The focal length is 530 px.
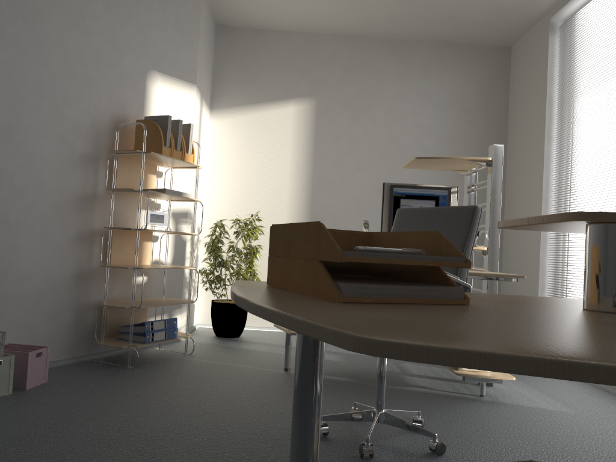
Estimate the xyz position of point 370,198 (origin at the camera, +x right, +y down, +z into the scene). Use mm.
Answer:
(621, -321, 5321)

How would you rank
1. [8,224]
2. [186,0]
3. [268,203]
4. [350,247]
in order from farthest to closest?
[268,203] > [186,0] > [8,224] > [350,247]

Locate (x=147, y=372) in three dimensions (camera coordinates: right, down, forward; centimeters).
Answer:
(-99, 87, 328)

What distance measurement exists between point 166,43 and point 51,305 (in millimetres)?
2154

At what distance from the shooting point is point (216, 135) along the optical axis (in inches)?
208

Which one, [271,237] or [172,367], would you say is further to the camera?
[172,367]

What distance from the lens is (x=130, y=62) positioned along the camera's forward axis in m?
3.79

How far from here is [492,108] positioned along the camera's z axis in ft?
17.7

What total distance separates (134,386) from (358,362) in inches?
65.7

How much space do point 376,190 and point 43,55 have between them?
319cm

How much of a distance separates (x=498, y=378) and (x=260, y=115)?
3.39 m

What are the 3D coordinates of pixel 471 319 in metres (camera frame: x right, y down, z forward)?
(0.19, 0.10, 0.63)

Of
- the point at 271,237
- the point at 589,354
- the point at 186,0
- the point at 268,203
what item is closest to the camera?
the point at 589,354

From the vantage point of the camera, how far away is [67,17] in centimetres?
330

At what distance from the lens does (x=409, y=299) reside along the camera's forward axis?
2.56 ft

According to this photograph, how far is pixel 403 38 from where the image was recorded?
537cm

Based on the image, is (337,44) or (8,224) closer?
(8,224)

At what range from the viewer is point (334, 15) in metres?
4.94

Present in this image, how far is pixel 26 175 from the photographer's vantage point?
3084 millimetres

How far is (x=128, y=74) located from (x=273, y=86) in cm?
183

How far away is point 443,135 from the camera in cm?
537

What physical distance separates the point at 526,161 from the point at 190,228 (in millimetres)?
3110

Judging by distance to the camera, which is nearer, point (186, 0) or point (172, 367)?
point (172, 367)
